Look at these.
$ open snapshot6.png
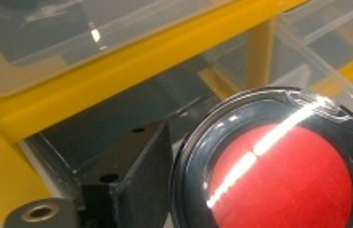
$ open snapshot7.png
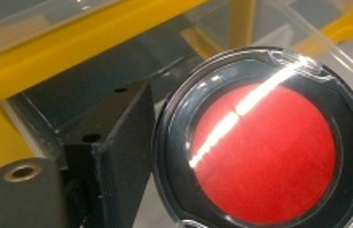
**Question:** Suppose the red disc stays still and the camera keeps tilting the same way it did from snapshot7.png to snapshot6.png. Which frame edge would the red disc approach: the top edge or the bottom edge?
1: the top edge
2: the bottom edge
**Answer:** 2: the bottom edge

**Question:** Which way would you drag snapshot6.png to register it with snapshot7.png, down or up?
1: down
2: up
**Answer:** 2: up

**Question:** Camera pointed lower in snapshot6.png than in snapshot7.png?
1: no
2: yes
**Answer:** 1: no

